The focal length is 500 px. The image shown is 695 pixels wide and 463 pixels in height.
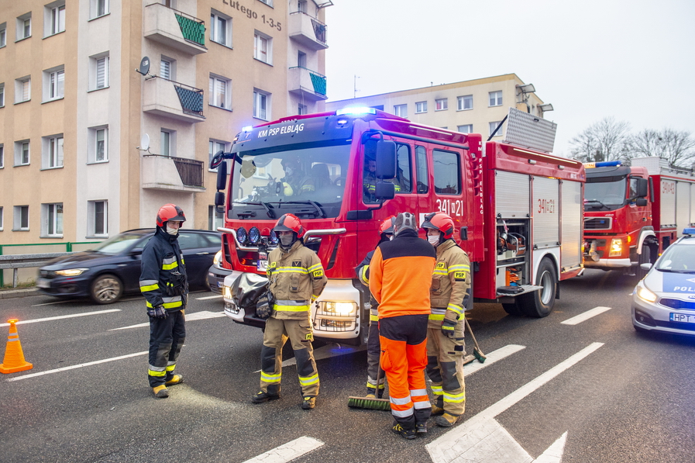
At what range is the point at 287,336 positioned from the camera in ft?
16.0

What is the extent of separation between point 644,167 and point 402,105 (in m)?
39.9

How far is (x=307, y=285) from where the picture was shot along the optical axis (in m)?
4.64

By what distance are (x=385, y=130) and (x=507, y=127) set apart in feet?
10.7

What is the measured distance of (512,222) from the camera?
25.4 feet

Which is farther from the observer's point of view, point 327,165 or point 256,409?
point 327,165

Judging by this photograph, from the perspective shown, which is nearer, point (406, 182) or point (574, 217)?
point (406, 182)

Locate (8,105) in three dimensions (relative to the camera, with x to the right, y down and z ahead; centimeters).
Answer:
(-1514, -564, 2250)

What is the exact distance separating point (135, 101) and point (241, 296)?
1570cm

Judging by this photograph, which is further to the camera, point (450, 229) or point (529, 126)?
point (529, 126)

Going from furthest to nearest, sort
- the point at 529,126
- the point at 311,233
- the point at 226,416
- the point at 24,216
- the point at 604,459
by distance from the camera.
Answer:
the point at 24,216, the point at 529,126, the point at 311,233, the point at 226,416, the point at 604,459

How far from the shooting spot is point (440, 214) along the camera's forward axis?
461cm

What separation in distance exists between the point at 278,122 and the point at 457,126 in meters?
44.3

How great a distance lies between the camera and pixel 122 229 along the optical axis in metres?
18.0

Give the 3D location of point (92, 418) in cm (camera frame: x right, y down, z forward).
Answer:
(-216, 159, 428)

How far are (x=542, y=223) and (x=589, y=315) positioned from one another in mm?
1843

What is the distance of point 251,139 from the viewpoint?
249 inches

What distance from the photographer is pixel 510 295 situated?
7318mm

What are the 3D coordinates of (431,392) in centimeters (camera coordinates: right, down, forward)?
(82, 158, 496)

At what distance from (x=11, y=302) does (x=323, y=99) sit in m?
19.1

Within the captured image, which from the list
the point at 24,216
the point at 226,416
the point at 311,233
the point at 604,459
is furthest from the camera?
the point at 24,216

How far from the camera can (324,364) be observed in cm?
592

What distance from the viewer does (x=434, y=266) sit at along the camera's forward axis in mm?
4157
